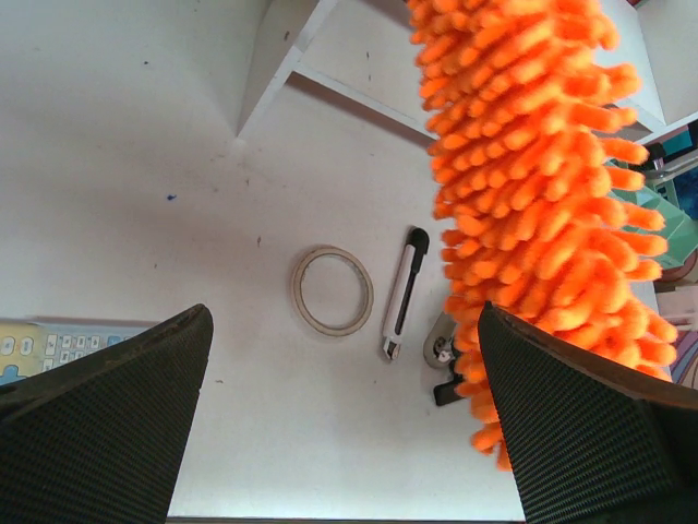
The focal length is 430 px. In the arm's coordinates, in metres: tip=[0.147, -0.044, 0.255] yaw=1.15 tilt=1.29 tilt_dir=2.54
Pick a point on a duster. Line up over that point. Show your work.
Duster: pixel (524, 197)
Going straight down, the gripper lands at: (188, 377)
Gap right in the picture ~ 0.056 m
Gap up in the picture ~ 0.042 m
Picture right, in the arm's axes = (cos(yaw), sin(yaw)) = (cos(1.15), sin(1.15)) = (0.408, 0.913)
Picture up, in the arm's axes = (-sin(yaw), cos(yaw)) = (-0.913, 0.408)
Move = gap right * picture right + gap up * picture up = 0.056 * (0.408, 0.913) + 0.042 * (-0.913, 0.408) = (-0.015, 0.068) m
New position = tip + move = (0.147, -0.044) + (-0.015, 0.068) = (0.132, 0.024) m
Length of the move = sqrt((-0.015)**2 + 0.068**2) = 0.070 m
Already lined up (within 0.02 m)? 0.070 >= 0.02, so no
